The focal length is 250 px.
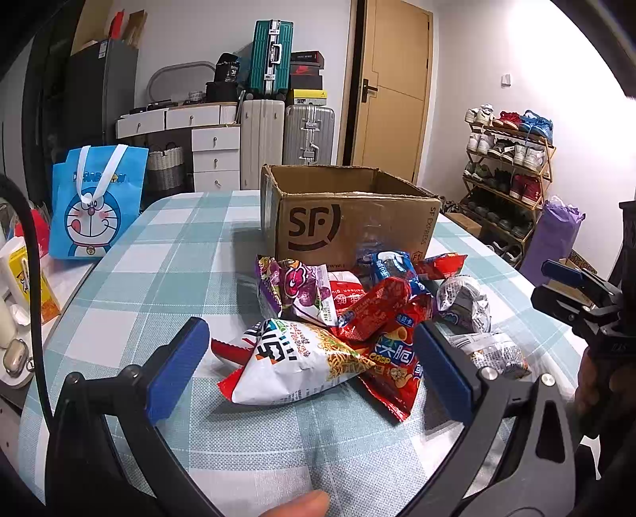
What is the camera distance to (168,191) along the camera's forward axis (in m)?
1.980

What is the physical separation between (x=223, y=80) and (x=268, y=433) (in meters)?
2.350

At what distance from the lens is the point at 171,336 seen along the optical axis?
23.5 cm

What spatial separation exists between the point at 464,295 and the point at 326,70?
3.122 metres

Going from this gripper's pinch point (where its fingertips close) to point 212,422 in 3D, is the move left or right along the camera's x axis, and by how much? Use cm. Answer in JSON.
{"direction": "left", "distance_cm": 8.4}

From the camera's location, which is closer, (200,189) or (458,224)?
(458,224)

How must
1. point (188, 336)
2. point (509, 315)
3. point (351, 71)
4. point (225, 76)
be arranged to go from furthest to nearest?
point (351, 71) → point (225, 76) → point (509, 315) → point (188, 336)

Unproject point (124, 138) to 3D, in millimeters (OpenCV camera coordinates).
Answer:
(-1754, -1048, 1641)

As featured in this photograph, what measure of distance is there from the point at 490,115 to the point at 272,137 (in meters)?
2.015

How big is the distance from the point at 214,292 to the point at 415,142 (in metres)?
3.589

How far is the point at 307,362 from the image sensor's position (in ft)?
0.476

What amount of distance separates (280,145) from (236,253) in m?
1.919

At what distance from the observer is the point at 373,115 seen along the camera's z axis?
2.695 metres

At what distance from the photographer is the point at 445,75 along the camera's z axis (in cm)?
240.8

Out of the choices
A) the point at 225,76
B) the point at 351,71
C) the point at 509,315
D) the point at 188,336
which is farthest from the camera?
the point at 351,71

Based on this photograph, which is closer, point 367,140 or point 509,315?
point 509,315

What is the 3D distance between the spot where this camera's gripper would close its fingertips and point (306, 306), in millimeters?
84

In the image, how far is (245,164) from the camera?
206.9 cm

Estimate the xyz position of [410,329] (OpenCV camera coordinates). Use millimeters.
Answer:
(79, 63, 175)

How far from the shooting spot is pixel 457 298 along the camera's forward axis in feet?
0.846

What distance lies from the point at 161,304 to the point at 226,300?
9.2 centimetres

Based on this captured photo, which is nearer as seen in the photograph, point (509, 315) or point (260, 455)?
point (260, 455)

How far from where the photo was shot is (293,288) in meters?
0.222

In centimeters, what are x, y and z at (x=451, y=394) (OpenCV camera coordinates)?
(5.0, 5.1, 6.5)

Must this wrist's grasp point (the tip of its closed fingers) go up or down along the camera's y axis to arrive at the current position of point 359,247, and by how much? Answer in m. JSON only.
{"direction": "up", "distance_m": 0.037}

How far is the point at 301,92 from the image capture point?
200.3cm

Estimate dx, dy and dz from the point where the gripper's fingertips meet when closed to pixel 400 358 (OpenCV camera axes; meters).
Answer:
(0.072, 0.052, 0.043)
